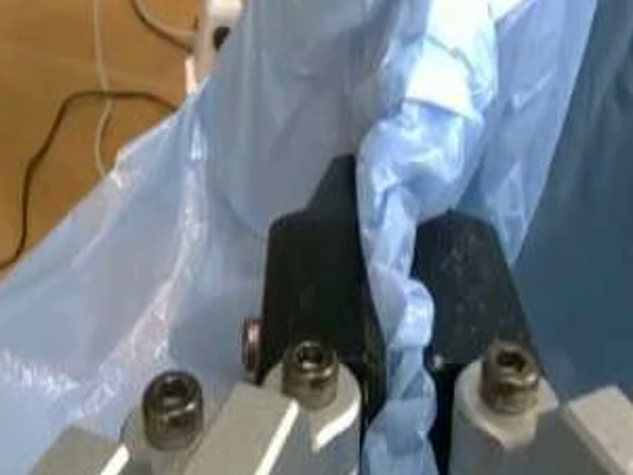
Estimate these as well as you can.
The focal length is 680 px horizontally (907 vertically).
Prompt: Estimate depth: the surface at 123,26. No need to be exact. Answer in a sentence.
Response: Along the camera's viewing axis, the surface at 123,26 is 131 centimeters out.

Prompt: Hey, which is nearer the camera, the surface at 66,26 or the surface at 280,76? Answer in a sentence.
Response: From the camera's viewpoint, the closer of the surface at 66,26 and the surface at 280,76 is the surface at 280,76.

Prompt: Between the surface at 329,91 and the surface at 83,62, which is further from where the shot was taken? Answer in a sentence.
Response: As for the surface at 83,62 and the surface at 329,91, the farther away is the surface at 83,62.

